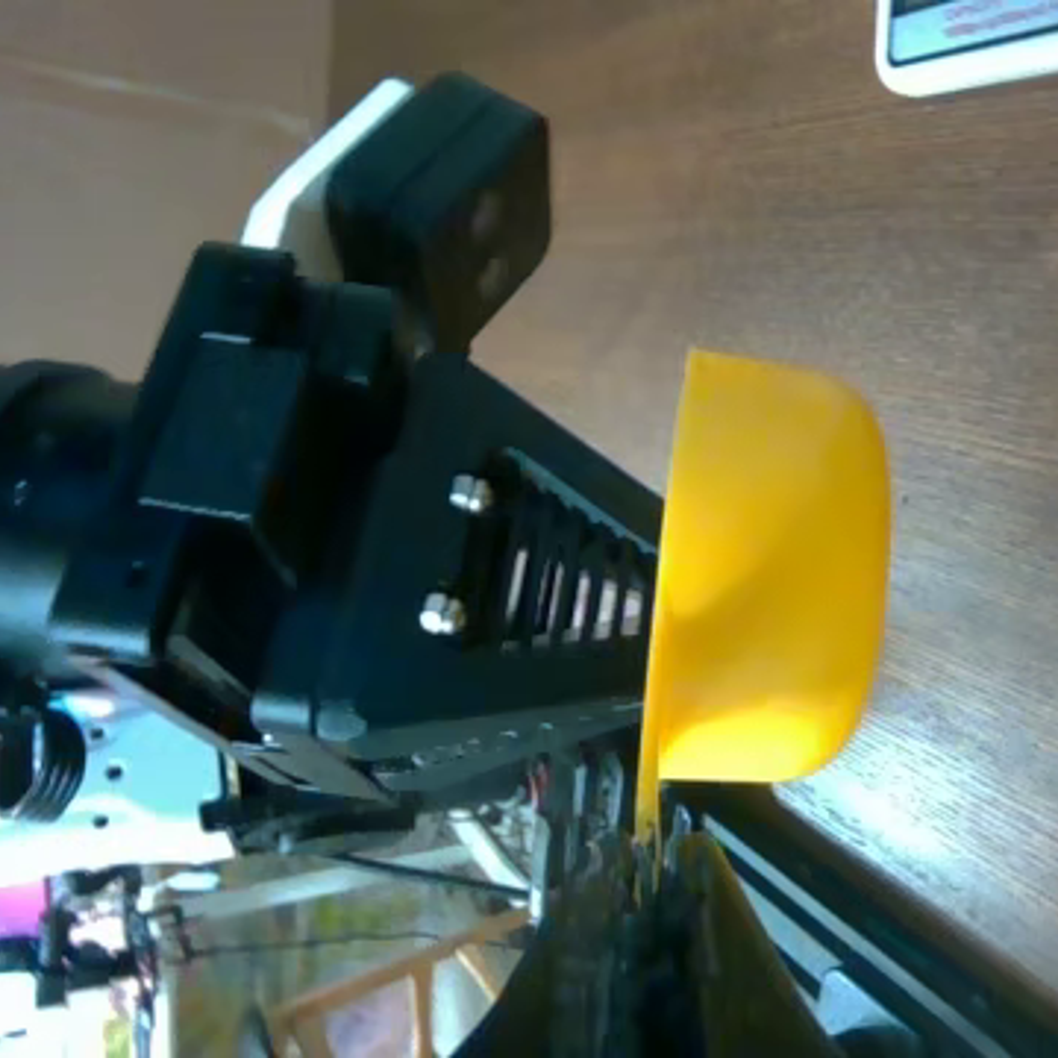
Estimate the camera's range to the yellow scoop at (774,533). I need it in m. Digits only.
0.115

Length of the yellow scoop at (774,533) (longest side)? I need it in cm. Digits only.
5.3

